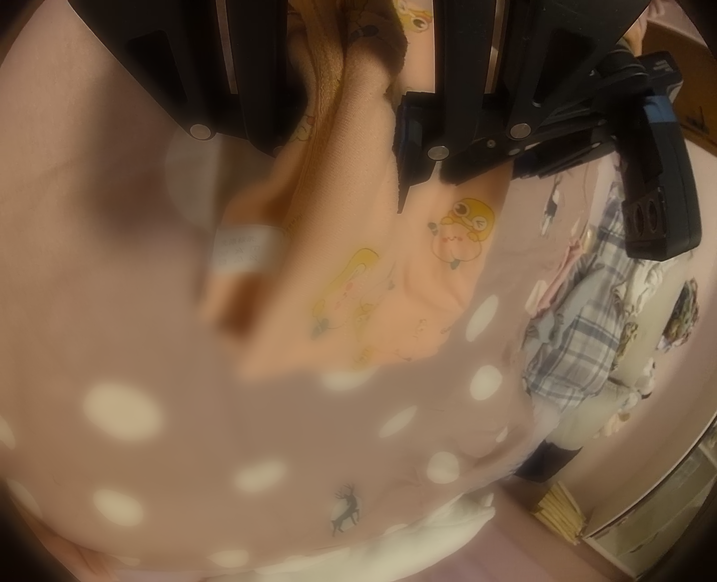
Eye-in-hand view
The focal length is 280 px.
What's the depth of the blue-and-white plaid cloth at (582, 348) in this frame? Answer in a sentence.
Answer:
From the look of it, the blue-and-white plaid cloth at (582, 348) is 0.651m from the camera.
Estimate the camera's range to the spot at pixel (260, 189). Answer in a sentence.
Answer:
From the lens, the spot at pixel (260, 189) is about 0.088m away.
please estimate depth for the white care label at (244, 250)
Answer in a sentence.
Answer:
In this image, the depth of the white care label at (244, 250) is roughly 0.094m.
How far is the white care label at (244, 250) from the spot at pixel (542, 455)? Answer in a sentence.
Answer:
The distance from the white care label at (244, 250) to the spot at pixel (542, 455) is 1.525m.
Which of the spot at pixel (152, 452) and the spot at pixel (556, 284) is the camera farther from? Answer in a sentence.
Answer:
Of the spot at pixel (152, 452) and the spot at pixel (556, 284), the more distant from the viewpoint is the spot at pixel (556, 284).
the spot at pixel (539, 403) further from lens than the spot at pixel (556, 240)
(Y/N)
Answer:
Y
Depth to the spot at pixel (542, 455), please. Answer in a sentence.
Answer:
From where the picture was taken, the spot at pixel (542, 455) is about 0.903m away.
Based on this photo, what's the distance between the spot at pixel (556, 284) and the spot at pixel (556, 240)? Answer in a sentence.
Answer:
The vector from the spot at pixel (556, 284) to the spot at pixel (556, 240) has a length of 0.110m.
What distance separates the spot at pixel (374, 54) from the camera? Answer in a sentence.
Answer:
Along the camera's viewing axis, the spot at pixel (374, 54) is 0.060m out.
